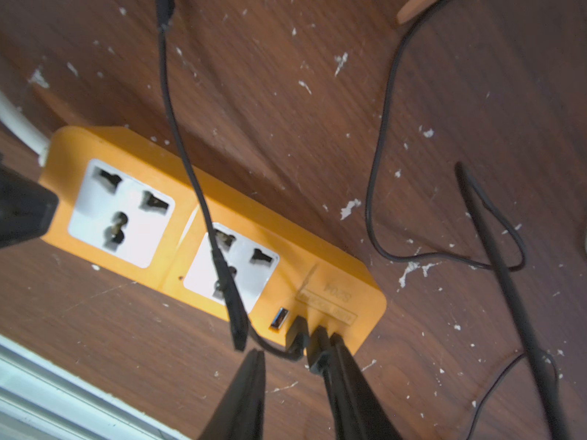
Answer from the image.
### How far does point 131,179 lie from the point of view of this shot (cm)? No need to be exact.
10 cm

### closer to camera: point 10,199 or point 3,418?
point 10,199

### How far into the scene is point 120,361, counting from the camera (cm)? No need to be exact.
16 cm

### Let me know whether point 102,61 is farther from the camera than 20 cm.
no

### Can you tell how far point 174,59 is from the camera (cm)? No need to be exact.
11 cm

### Guess how far point 31,409 is from the lens. Give it in cm. No need to be exact.
16 cm

### what's the real distance point 102,61 to point 10,199
Give it in cm. No need to be exact.
7 cm

